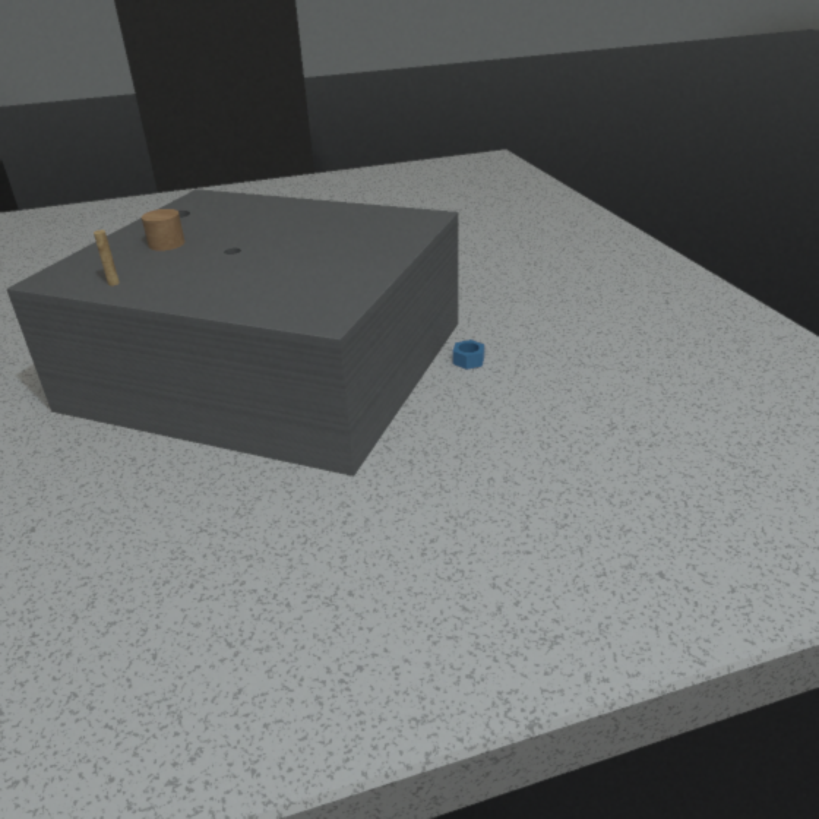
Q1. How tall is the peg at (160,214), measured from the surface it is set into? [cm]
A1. 1.5 cm.

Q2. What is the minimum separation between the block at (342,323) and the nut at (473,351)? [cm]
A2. 1.0 cm.

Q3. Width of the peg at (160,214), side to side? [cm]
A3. 1.8 cm.

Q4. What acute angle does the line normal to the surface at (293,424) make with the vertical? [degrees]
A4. 90°.

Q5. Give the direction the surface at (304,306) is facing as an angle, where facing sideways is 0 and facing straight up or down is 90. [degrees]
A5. 90°.

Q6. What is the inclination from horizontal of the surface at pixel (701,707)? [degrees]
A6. 90°.

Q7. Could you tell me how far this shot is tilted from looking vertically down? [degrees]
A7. 56°.

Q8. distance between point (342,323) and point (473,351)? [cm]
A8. 12.4 cm.

